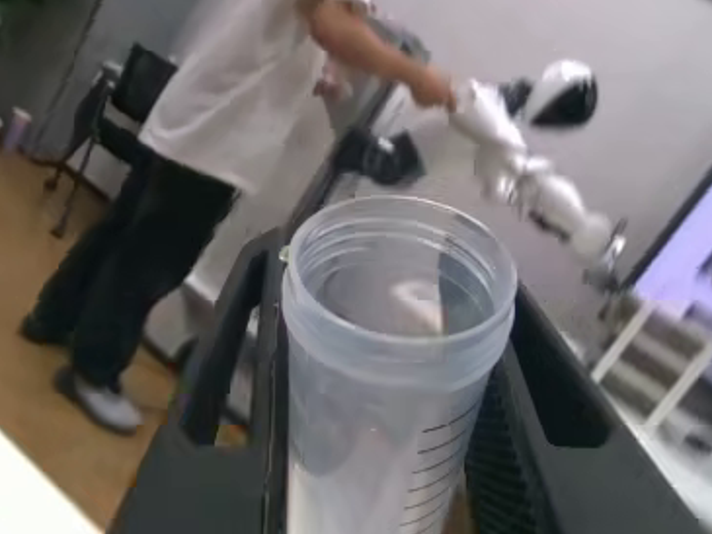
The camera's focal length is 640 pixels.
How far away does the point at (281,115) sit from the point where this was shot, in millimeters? The depth is 1442 millimeters.
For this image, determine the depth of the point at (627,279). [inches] Roughly 101.8 inches from the viewpoint.
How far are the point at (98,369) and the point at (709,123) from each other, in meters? My estimate is 2.560 meters.
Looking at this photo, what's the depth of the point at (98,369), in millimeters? Estimated at 1602 millimeters.
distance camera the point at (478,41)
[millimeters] Estimated at 3013 millimeters.
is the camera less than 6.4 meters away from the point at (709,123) Yes
